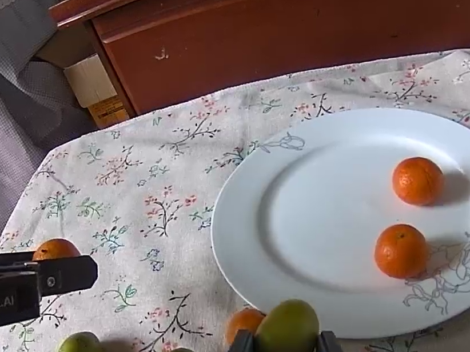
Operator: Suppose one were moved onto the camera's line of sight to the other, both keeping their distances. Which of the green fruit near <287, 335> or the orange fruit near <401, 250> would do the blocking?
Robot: The green fruit
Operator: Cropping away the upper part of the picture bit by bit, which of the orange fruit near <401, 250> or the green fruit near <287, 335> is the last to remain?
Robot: The green fruit
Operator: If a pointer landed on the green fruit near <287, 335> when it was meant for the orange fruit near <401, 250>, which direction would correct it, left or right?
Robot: Right
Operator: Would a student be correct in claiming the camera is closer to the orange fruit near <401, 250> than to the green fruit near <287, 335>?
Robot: No
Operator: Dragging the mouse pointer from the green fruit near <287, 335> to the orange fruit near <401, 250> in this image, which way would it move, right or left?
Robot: Right
